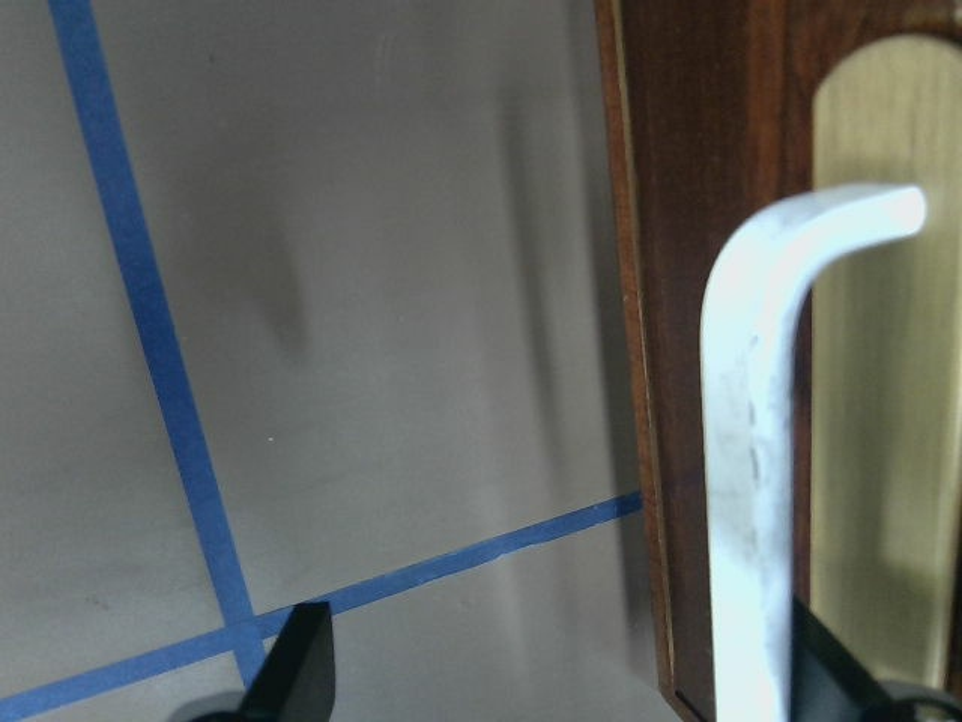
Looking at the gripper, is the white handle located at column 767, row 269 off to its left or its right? Right
